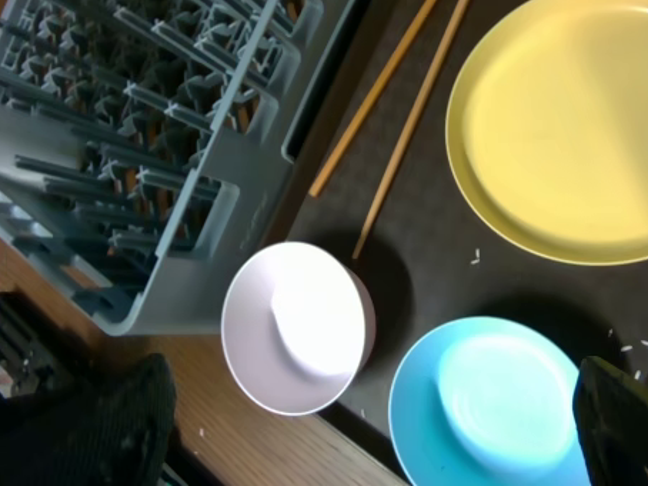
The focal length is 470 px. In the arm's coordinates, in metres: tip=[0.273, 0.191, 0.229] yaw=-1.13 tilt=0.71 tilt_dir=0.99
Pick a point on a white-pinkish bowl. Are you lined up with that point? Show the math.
White-pinkish bowl: at (297, 322)
Going straight down, the gripper lands at: (511, 335)
Gap right in the picture ~ -0.167 m
Gap up in the picture ~ 0.004 m
Picture right, in the arm's axes = (cos(yaw), sin(yaw)) = (cos(-1.13), sin(-1.13)) = (0.427, -0.904)
Picture up, in the arm's axes = (-sin(yaw), cos(yaw)) = (0.904, 0.427)
Move = gap right * picture right + gap up * picture up = -0.167 * (0.427, -0.904) + 0.004 * (0.904, 0.427) = (-0.068, 0.153) m
Goal = tip + move = (0.273, 0.191) + (-0.068, 0.153) = (0.205, 0.344) m
Distance to move = sqrt((-0.068)**2 + 0.153**2) = 0.167 m
Lined up (within 0.02 m)? 0.167 >= 0.02, so no
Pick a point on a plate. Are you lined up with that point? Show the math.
Plate: at (615, 115)
Going straight down, the gripper lands at: (511, 335)
Gap right in the picture ~ 0.069 m
Gap up in the picture ~ 0.140 m
Picture right, in the arm's axes = (cos(yaw), sin(yaw)) = (cos(-1.13), sin(-1.13)) = (0.427, -0.904)
Picture up, in the arm's axes = (-sin(yaw), cos(yaw)) = (0.904, 0.427)
Move = gap right * picture right + gap up * picture up = 0.069 * (0.427, -0.904) + 0.140 * (0.904, 0.427) = (0.156, -0.003) m
Goal = tip + move = (0.273, 0.191) + (0.156, -0.003) = (0.429, 0.188) m
Distance to move = sqrt(0.156**2 + (-0.003)**2) = 0.156 m
Lined up (within 0.02 m)? 0.156 >= 0.02, so no
